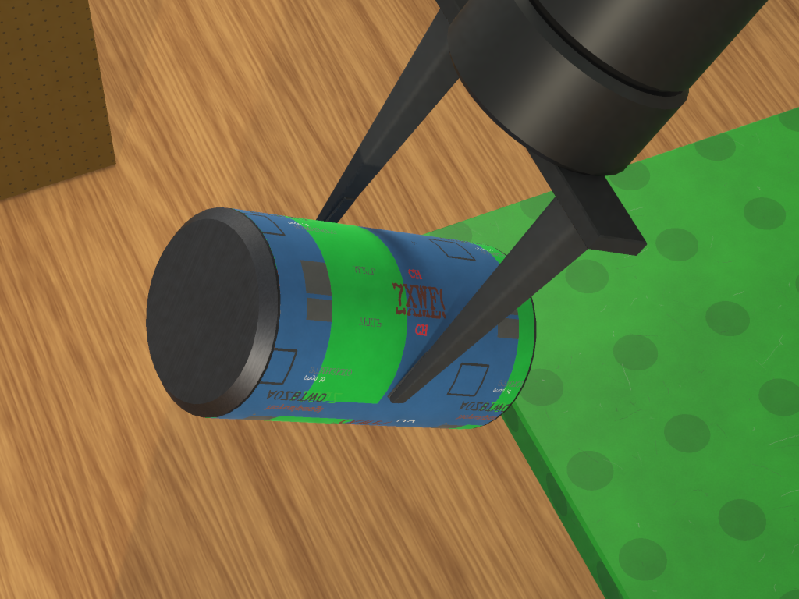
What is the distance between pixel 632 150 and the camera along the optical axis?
1.828 feet

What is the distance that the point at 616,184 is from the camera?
1.14 m

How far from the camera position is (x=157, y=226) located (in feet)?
6.58

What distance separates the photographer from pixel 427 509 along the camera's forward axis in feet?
5.89

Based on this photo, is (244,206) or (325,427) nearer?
(325,427)

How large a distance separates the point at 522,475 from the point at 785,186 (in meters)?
0.73

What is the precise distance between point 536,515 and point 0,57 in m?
0.69

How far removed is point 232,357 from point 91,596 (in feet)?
3.98

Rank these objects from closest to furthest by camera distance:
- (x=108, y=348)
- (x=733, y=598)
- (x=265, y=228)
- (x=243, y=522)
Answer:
(x=265, y=228) < (x=733, y=598) < (x=243, y=522) < (x=108, y=348)

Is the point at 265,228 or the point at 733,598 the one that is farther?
the point at 733,598

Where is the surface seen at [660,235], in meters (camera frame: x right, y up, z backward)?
(0.154, 0.038, -1.115)

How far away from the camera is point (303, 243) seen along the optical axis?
1.923ft

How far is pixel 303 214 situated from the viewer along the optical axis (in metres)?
2.02

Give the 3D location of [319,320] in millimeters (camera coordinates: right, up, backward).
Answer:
(-24, -7, -579)

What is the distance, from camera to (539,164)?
55.7cm

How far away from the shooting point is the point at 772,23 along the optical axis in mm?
2198

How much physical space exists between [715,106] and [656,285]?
1.07 meters

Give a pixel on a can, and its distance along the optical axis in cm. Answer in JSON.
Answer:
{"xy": [326, 323], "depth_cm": 58.1}
